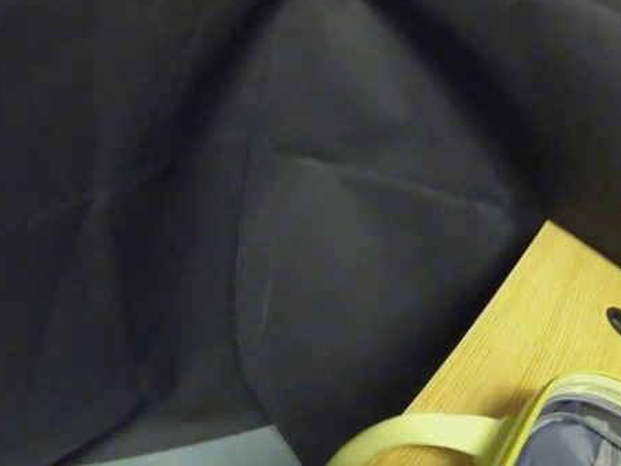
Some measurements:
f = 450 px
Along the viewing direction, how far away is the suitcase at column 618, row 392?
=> 0.217 m
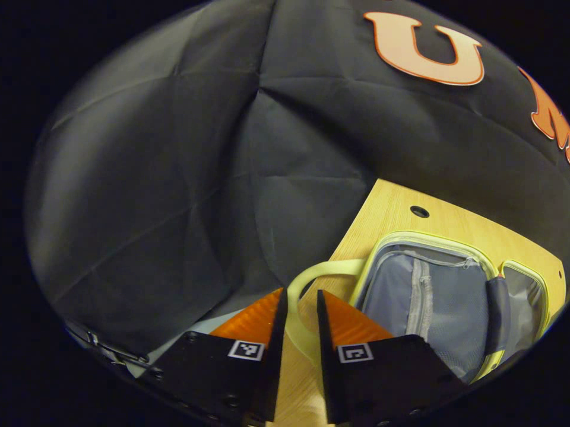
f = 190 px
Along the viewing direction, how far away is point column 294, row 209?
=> 0.646 m
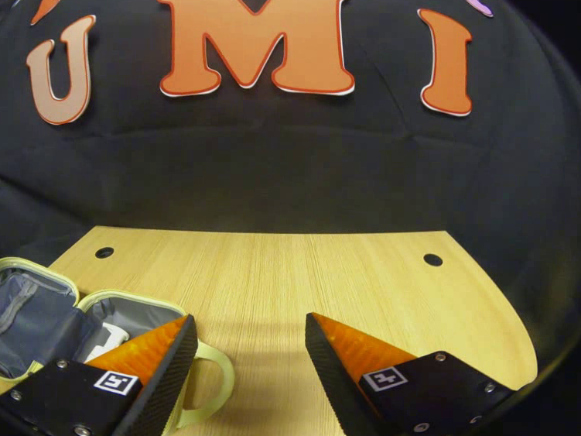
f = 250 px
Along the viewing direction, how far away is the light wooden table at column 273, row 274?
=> 0.484 m
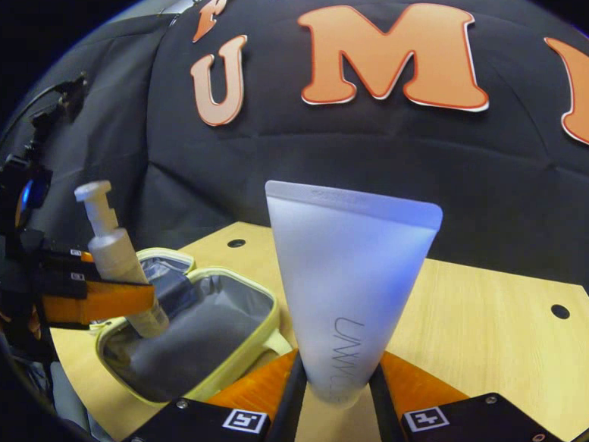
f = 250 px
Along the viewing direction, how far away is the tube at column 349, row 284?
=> 0.065 m
